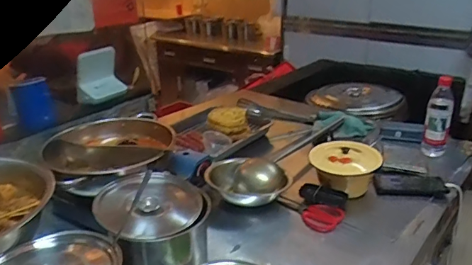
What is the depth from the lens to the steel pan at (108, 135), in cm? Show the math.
Edges: (57, 184), (160, 123)
Real size parallel to the image plane ≈ 28.4 cm
Size in the image = √((160 − 57)² + (184 − 123)²) = 120 px
Focal length ≈ 440 px
Distance = focal length × real size ÷ size in the image = 440 × 28.4 ÷ 120 = 104.1 cm
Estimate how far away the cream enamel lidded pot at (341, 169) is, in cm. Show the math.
Edges: (308, 160), (383, 160)
Real size parallel to the image plane ≈ 18.5 cm
Size in the image = 383 − 308 = 75 px
Distance = focal length × real size ÷ size in the image = 440 × 18.5 ÷ 75 = 108.5 cm
